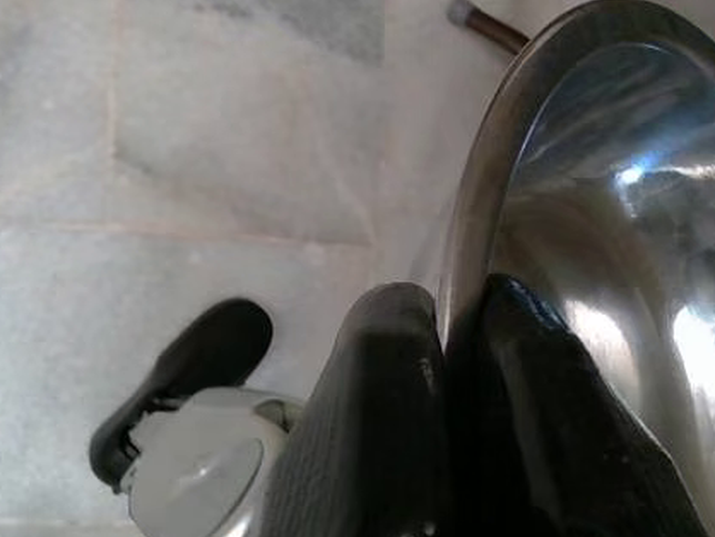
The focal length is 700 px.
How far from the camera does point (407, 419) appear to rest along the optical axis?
6.3cm

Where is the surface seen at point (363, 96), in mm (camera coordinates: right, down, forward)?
(7, -168, 679)

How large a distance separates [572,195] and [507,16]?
2.064ft

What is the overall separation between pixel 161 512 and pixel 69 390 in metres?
0.329

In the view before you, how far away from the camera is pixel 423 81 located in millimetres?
700

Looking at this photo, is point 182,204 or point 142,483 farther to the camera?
point 182,204

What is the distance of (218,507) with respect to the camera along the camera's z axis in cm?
29.8

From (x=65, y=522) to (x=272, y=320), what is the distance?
0.813ft

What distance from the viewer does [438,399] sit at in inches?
2.66

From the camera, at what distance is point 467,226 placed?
0.089 meters

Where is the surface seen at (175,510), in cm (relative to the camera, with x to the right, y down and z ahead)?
(-8.1, 10.9, 31.5)

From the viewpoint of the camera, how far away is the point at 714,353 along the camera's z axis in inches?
7.47

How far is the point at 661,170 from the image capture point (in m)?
0.171

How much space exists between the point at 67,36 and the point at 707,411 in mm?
587

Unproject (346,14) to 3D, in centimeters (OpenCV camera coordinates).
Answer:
(-1.0, -24.7, 67.2)

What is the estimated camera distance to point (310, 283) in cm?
66.7

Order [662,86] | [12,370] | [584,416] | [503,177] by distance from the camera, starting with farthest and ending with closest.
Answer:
[12,370] > [662,86] > [503,177] > [584,416]

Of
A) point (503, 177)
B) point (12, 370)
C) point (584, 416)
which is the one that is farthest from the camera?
point (12, 370)

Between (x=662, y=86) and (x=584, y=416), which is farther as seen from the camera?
(x=662, y=86)

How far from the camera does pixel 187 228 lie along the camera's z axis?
632 millimetres

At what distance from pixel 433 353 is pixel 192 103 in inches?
23.56

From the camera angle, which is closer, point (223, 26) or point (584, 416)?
point (584, 416)

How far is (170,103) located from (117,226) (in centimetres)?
11.9
